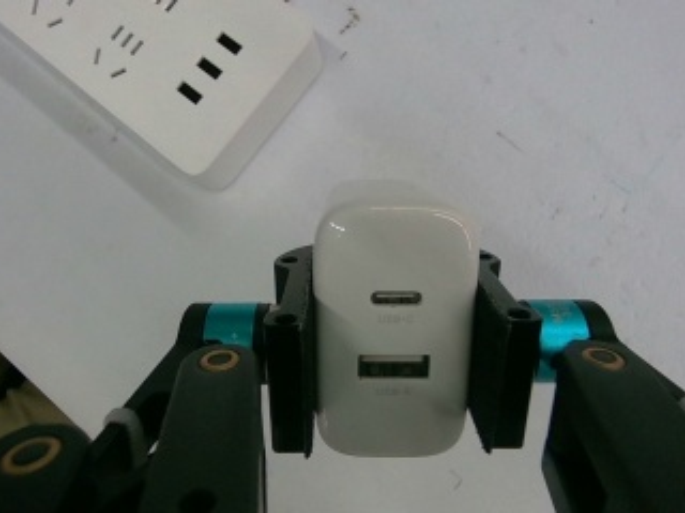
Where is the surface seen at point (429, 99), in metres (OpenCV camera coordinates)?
(0.041, -0.075, 0.223)

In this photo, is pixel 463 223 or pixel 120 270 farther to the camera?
pixel 120 270

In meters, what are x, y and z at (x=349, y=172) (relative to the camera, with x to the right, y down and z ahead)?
(0.004, -0.040, 0.223)

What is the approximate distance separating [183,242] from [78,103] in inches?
3.75

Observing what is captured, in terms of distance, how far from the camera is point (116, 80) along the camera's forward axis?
8.15 inches

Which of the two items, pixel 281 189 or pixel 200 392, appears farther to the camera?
pixel 281 189

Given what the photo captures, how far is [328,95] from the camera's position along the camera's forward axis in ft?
0.746

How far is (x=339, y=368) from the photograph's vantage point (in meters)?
0.092

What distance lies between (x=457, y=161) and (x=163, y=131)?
13.4 cm

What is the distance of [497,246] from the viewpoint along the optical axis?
8.42 inches

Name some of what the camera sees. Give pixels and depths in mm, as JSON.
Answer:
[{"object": "strip", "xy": [204, 97], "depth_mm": 202}, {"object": "white USB charger", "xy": [394, 330], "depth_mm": 90}]

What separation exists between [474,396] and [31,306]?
23.2 cm

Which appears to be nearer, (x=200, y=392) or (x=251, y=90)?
(x=200, y=392)

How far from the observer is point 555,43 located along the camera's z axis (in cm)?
22.0

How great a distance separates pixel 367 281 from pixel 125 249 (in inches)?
7.20

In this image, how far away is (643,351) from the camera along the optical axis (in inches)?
8.06

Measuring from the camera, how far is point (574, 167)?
0.214 m

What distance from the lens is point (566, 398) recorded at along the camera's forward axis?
7.0 centimetres
